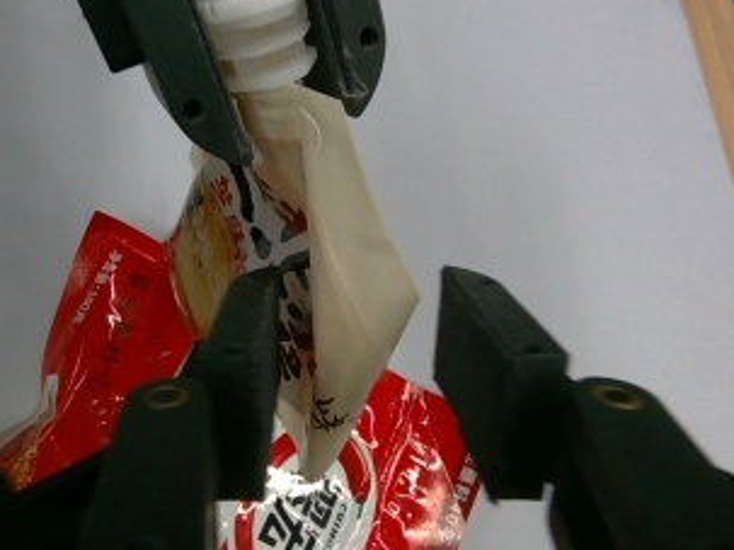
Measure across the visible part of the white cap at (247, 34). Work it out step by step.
Real size: about 1.5 cm
Edge pixels: (212, 40), (308, 26)
Apparent size = sqrt((308 - 212)^2 + (40 - 26)^2) = 97 px
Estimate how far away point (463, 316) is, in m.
0.084
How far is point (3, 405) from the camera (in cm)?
22.7
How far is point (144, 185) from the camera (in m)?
0.264
